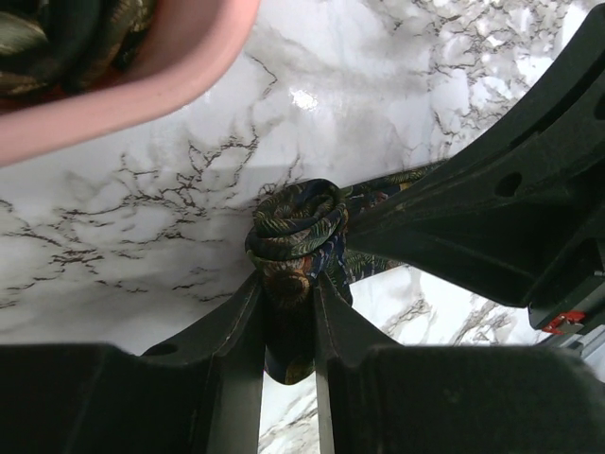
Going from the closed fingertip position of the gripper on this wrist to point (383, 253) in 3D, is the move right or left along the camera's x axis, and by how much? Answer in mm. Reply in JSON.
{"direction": "right", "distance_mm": 42}

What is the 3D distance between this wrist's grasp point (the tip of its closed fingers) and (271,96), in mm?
78

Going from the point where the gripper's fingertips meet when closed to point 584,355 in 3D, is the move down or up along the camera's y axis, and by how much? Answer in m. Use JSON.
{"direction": "down", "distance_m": 0.173}

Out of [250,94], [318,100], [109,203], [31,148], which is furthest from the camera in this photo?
[318,100]

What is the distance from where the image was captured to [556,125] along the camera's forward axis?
0.106m

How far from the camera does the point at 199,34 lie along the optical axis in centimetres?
5.8

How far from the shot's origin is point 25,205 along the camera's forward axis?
11.5 cm

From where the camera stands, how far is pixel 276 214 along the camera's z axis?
5.26 inches

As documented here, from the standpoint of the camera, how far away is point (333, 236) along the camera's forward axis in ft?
0.449

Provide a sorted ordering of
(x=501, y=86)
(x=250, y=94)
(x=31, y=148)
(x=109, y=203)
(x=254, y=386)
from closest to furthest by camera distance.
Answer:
(x=31, y=148) < (x=254, y=386) < (x=109, y=203) < (x=250, y=94) < (x=501, y=86)

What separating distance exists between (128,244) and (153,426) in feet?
0.352

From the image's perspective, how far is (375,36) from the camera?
18.7 cm

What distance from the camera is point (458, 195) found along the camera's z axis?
133 mm

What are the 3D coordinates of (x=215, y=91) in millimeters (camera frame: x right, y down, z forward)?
(-35, -55, 143)

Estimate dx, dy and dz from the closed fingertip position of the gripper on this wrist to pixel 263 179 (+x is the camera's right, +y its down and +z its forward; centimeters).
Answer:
(-1.2, -4.2, 1.6)

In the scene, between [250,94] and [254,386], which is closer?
[254,386]

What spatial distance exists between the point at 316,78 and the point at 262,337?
0.121 metres

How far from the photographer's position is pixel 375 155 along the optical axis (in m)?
0.206

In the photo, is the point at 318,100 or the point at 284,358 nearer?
the point at 284,358

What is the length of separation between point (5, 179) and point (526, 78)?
33.7 centimetres

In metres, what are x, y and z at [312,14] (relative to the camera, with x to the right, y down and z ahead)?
(0.003, -0.096, 0.162)

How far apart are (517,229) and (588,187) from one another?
0.033 meters

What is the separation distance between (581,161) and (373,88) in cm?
11.9

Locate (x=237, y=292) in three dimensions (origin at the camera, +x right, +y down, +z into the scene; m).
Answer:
(-0.021, 0.019, 0.116)

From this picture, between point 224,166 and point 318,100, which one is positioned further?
point 318,100

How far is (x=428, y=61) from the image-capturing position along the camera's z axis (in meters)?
0.215

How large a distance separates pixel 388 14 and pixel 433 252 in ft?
0.408
